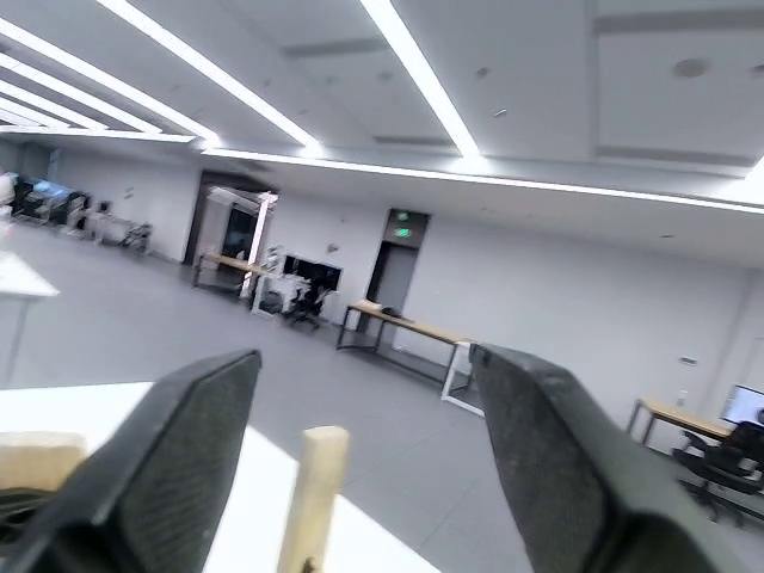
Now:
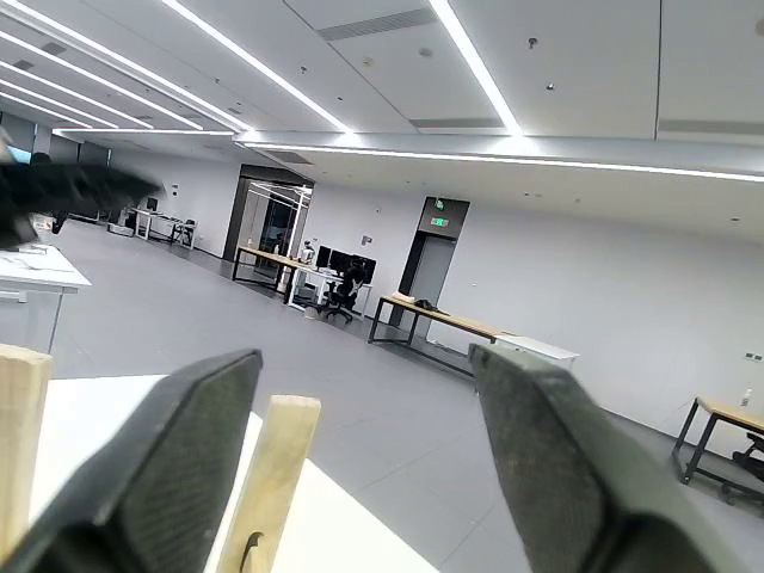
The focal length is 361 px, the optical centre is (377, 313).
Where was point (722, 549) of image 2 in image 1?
on the gripper
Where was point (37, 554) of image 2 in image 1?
on the gripper
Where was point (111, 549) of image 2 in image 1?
on the gripper
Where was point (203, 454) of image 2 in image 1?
on the gripper
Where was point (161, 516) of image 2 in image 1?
on the gripper
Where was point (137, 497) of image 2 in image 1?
on the gripper
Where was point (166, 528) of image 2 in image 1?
on the gripper
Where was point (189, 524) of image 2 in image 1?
on the gripper
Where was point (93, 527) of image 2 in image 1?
on the gripper
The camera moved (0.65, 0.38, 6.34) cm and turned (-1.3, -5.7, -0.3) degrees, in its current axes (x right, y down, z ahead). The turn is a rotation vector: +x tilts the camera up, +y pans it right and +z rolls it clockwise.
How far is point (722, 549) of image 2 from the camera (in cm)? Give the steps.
Match in image 1: it moves with the camera, so can't triangulate
Depth ≈ 4.6 cm
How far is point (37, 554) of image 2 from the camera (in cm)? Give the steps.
Match in image 1: it moves with the camera, so can't triangulate
Depth ≈ 4.4 cm
